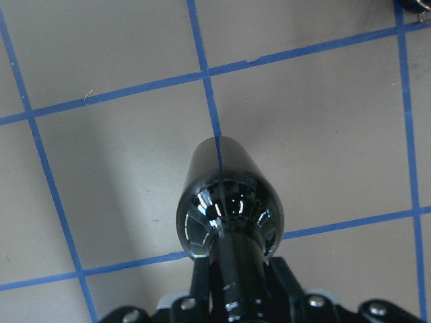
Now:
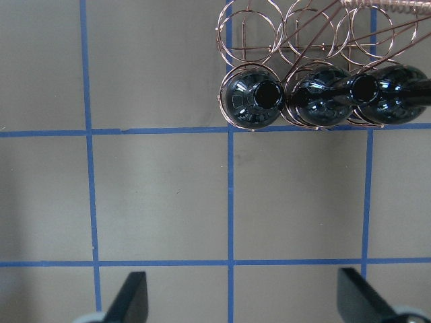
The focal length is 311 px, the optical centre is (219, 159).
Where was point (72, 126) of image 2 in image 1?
[181, 70]
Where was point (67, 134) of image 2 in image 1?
[177, 81]
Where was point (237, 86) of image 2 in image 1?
out of view
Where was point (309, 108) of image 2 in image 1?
out of view
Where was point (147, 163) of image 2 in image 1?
[289, 100]
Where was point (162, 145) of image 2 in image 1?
[307, 71]
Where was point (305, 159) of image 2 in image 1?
out of view
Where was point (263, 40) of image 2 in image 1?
out of view
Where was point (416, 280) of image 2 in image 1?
out of view
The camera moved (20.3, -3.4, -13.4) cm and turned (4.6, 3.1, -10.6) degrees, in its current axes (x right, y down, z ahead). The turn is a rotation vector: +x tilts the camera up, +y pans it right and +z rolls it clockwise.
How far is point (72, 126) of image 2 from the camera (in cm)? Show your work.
Same point in image 1: (181, 70)
Lens distortion: small
Without the rotation = (181, 70) rotated by (-4.6, -3.1, 10.6) degrees = (179, 89)
Shift in x = 179 - 72 = 107 px
Pixels from centre = 179 - 219 = -40 px
Depth = (focal length · move right - pixels from centre · move ahead) / shift = (311 · 20.3 - (-40) · (-13.4)) / 107 = (6313.3 - 536) / 107 = 5777.3 / 107 = 54.0 cm
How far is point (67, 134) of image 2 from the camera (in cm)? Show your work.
Same point in image 1: (177, 81)
Lens distortion: small
Without the rotation = (177, 81) rotated by (-4.6, -3.1, 10.6) degrees = (173, 99)
Shift in x = 173 - 67 = 106 px
Pixels from centre = 173 - 219 = -46 px
Depth = (focal length · move right - pixels from centre · move ahead) / shift = (311 · 20.3 - (-46) · (-13.4)) / 106 = (6313.3 - 616.4) / 106 = 5696.9 / 106 = 53.7 cm
